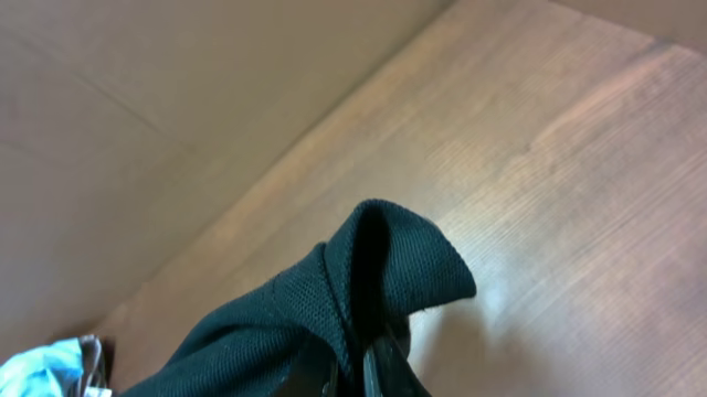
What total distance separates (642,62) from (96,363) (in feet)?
3.75

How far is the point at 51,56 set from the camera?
1.567 ft

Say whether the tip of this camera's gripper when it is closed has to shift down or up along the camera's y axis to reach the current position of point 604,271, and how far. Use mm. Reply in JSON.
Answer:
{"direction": "down", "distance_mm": 60}

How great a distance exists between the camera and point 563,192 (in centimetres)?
51.2

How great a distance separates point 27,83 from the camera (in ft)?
1.58

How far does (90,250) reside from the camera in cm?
71.2

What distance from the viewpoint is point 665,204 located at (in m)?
0.45

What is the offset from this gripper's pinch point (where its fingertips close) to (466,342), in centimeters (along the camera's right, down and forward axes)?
(15.9, 16.4, 39.2)

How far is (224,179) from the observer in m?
0.78

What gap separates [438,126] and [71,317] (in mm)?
900

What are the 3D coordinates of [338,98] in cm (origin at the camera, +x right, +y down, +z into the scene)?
(-2.6, -21.9, 79.8)

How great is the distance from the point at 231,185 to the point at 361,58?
0.40 metres

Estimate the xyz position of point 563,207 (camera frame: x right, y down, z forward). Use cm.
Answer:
(30.2, 1.5, 50.3)

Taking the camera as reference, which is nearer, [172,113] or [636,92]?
[636,92]

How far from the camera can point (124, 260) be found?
2.551 ft

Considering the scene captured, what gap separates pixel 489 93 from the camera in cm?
63.9

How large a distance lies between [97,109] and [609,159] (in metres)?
0.77

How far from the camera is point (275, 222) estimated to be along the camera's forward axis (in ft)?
2.44

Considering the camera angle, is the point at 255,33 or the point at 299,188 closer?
the point at 255,33

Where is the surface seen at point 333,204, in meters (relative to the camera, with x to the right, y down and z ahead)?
(-0.033, 0.015, 0.695)

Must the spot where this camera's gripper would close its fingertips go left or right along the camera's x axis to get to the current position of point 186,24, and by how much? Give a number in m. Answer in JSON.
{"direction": "left", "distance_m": 0.249}

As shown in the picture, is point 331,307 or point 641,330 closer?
point 331,307

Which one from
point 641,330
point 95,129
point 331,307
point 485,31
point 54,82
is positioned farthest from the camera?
point 485,31

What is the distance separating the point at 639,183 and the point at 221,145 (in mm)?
692

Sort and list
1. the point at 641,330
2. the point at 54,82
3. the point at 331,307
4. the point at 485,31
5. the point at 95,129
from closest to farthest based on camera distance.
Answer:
the point at 331,307, the point at 641,330, the point at 54,82, the point at 95,129, the point at 485,31

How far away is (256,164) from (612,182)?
0.65m

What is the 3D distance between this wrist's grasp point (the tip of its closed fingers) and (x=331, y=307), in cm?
0.9
